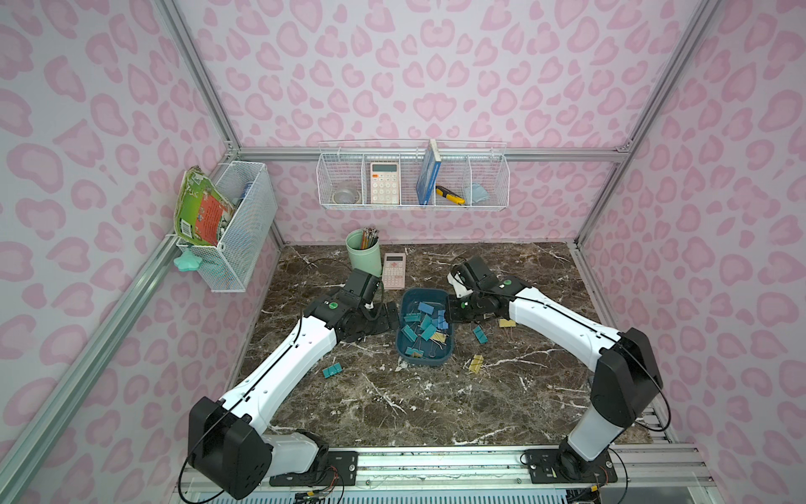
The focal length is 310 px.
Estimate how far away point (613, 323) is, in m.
1.050
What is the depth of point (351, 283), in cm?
61.8
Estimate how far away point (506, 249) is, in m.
1.214
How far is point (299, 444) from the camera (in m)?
0.625
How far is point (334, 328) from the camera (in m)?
0.527
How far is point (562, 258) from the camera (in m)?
1.185
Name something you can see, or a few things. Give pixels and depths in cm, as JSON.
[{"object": "yellow binder clip", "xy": [477, 359], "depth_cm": 91.4}, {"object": "teal binder clip", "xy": [482, 337], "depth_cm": 95.9}]
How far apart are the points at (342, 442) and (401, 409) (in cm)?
16.6
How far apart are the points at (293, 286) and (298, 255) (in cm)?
15.1
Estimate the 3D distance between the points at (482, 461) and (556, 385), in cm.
28.9
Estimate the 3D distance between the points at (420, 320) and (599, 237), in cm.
74.5
